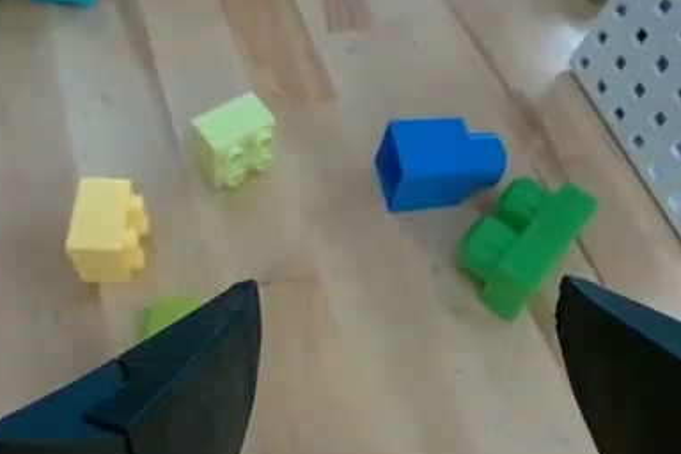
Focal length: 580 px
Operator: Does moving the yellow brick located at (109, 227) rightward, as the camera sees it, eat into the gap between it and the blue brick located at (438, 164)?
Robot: yes
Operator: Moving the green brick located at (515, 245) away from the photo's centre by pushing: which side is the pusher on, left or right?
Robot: left
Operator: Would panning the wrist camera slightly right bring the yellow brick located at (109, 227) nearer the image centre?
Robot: no
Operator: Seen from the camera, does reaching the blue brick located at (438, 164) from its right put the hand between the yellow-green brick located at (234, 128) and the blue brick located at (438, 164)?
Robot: no
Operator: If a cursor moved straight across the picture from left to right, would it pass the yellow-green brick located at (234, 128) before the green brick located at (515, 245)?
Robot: yes
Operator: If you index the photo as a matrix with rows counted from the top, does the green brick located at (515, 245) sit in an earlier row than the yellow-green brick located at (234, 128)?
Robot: no
